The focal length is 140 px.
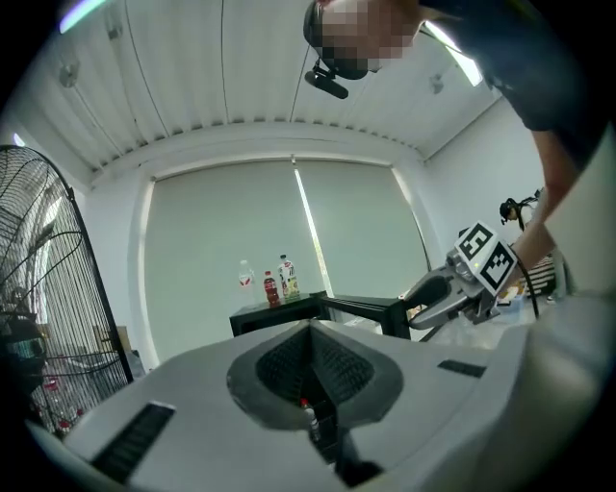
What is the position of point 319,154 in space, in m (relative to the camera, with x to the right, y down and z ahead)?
(0.190, -1.241, 1.686)

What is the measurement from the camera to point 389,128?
1.682m

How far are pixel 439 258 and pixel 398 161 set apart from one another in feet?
5.538

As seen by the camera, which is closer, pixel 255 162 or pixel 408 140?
pixel 255 162

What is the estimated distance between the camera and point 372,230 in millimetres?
1675

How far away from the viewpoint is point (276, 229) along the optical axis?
1405 millimetres

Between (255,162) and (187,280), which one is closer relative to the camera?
(187,280)

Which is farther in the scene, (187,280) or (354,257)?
(354,257)

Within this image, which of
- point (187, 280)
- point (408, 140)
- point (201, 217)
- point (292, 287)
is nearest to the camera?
point (292, 287)

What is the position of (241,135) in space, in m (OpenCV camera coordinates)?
(-0.712, -1.297, 1.315)

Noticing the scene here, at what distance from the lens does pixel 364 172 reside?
190.2cm

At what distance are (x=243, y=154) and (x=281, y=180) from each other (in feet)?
1.828

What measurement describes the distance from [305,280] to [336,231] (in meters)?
0.625

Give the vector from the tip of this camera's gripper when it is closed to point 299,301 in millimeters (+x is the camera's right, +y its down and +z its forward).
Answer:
(-27, 159, 469)

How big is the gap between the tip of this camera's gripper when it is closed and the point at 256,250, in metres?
1.287

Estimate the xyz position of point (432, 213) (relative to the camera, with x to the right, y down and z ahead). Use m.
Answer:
(2.000, -0.562, 1.810)

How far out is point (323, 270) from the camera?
140.9cm

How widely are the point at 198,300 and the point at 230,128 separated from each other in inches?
72.50

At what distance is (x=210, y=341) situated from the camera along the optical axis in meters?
1.029

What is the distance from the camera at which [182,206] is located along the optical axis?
4.044 ft

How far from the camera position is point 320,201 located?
5.237 ft

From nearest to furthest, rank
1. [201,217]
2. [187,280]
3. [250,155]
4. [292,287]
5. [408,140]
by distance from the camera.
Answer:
1. [292,287]
2. [187,280]
3. [201,217]
4. [250,155]
5. [408,140]

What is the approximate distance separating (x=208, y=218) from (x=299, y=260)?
100.0 centimetres

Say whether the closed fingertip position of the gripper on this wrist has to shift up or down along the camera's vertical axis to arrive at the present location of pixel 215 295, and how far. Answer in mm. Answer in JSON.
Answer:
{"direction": "down", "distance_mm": 352}

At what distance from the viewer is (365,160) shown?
192.1 centimetres

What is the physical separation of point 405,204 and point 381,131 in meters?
1.224

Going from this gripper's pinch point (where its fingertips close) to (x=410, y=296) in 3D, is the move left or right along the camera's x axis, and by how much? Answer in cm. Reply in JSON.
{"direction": "right", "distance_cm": 20.4}
